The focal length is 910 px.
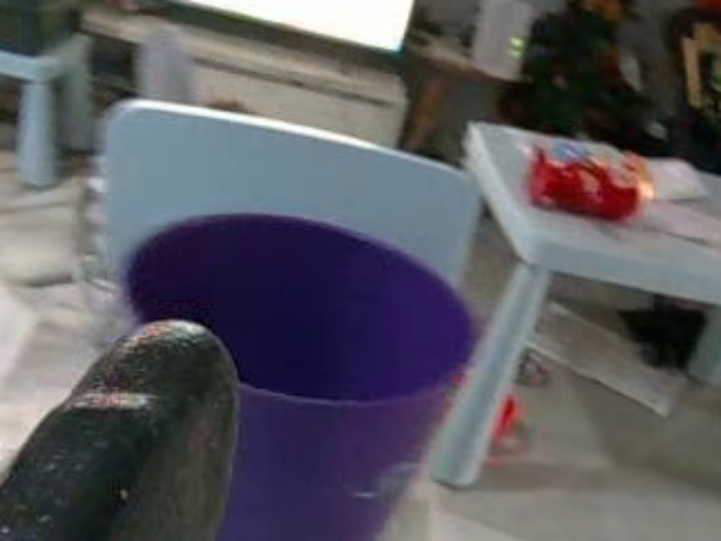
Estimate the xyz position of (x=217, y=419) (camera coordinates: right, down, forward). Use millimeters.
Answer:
(-15, 15, 95)

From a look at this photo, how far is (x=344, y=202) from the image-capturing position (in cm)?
90.9

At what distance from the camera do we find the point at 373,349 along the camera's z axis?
2.795ft

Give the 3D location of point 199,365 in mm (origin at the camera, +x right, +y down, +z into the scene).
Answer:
(-16, 9, 91)

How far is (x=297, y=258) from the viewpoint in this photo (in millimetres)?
844

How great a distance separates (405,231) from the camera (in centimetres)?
91.9

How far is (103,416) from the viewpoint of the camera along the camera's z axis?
0.075m

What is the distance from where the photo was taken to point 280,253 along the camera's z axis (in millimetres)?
839

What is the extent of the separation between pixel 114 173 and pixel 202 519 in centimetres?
83.7

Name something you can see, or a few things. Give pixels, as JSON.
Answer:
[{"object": "bin", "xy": [300, 392]}]

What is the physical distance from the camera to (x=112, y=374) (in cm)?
8.5

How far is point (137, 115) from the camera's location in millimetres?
879
